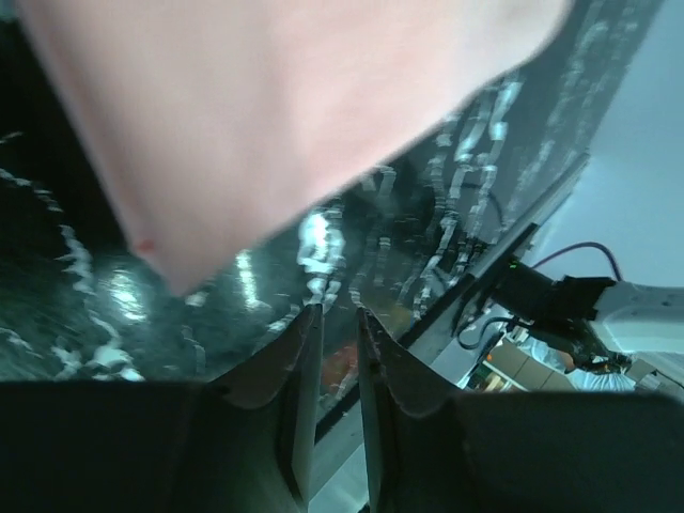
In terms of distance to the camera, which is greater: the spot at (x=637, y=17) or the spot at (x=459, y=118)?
the spot at (x=637, y=17)
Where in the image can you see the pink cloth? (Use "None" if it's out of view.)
(x=278, y=119)
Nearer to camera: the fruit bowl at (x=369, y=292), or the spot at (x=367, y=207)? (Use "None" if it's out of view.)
None
